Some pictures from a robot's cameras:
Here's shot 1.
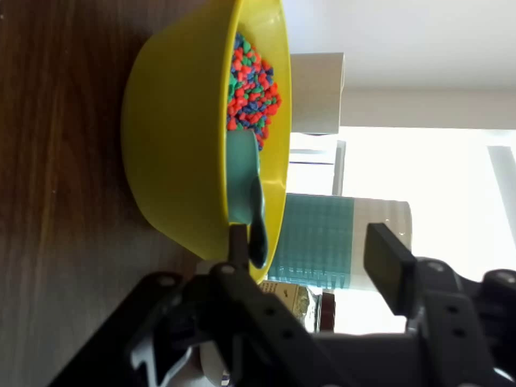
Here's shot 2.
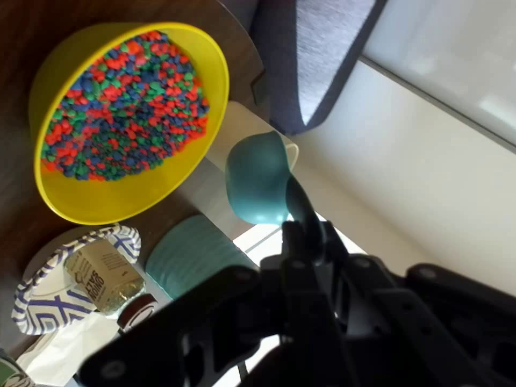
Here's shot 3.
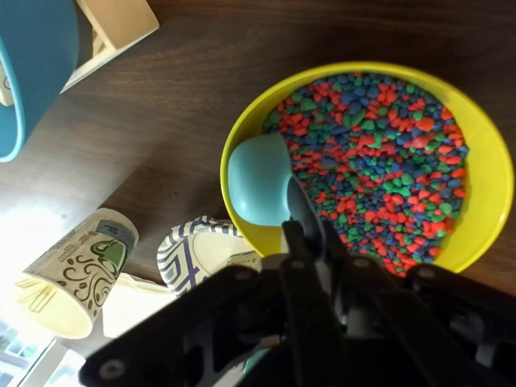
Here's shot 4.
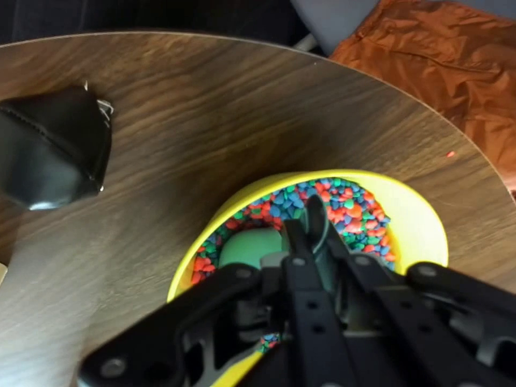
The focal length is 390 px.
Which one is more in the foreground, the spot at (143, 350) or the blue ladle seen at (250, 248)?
Of the spot at (143, 350) and the blue ladle seen at (250, 248), the shallower in depth is the spot at (143, 350).
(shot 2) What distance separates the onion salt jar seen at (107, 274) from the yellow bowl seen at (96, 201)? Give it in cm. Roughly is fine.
Measured in 3D, the distance from the onion salt jar seen at (107, 274) to the yellow bowl seen at (96, 201) is 10 centimetres.
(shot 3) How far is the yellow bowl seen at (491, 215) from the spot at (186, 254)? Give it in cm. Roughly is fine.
A straight line from the yellow bowl seen at (491, 215) to the spot at (186, 254) would be 29 centimetres long.
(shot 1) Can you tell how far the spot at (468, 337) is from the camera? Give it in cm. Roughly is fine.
Relative to the camera, the spot at (468, 337) sits at a depth of 9 centimetres.
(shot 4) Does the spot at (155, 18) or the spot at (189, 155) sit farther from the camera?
Given the spot at (155, 18) and the spot at (189, 155), the farther one from the lens is the spot at (155, 18).
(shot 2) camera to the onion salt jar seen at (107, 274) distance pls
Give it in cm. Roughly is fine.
The distance between the lens and the onion salt jar seen at (107, 274) is 41 centimetres.
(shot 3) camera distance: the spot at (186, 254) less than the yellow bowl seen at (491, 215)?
nope
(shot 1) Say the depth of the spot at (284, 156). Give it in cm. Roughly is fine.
Looking through the camera, the spot at (284, 156) is about 33 centimetres away.
